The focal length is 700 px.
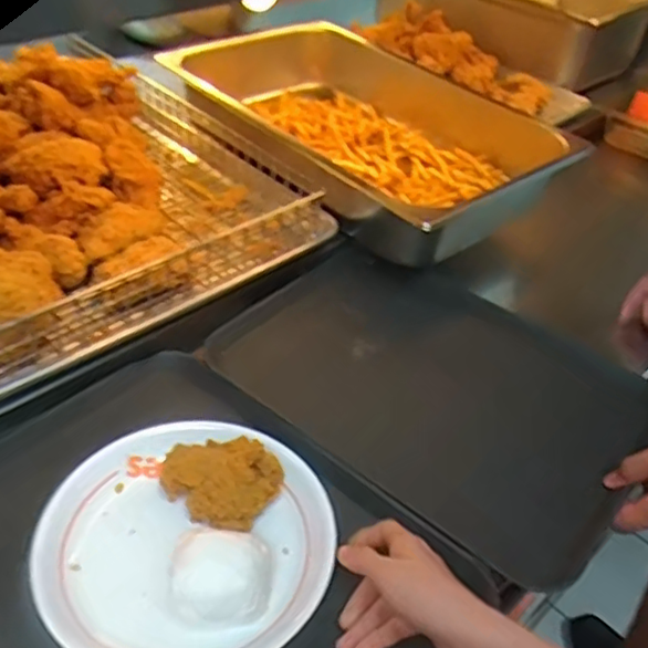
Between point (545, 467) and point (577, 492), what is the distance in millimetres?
40

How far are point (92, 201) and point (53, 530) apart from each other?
1.205 feet

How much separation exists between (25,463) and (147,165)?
0.365m

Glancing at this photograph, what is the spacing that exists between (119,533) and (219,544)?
0.333 ft

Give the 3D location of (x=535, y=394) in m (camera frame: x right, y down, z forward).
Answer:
(0.223, 0.074, 0.734)

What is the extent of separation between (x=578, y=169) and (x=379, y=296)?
582mm

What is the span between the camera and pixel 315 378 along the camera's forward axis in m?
0.833

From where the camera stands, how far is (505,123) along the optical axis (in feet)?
3.052

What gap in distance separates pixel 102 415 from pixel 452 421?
381 millimetres

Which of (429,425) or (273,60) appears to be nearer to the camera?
(429,425)

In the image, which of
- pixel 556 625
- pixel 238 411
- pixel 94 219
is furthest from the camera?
pixel 556 625

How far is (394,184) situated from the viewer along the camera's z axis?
87.7 centimetres

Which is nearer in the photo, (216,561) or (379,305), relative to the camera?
(216,561)

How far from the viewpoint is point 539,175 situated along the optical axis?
0.802 m

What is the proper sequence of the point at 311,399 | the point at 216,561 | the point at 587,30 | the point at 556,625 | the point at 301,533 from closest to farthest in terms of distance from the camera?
1. the point at 216,561
2. the point at 301,533
3. the point at 311,399
4. the point at 587,30
5. the point at 556,625

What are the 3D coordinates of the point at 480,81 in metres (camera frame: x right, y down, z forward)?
(0.250, -0.388, 1.114)

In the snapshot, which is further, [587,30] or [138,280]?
[587,30]

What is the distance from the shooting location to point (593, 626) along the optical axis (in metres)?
1.436

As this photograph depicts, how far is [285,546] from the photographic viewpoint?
0.553m

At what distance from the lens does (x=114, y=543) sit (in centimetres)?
54.3

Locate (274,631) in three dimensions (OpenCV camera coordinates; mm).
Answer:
(-35, 221, 500)

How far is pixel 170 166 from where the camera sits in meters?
0.919

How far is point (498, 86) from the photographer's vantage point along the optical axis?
44.49 inches
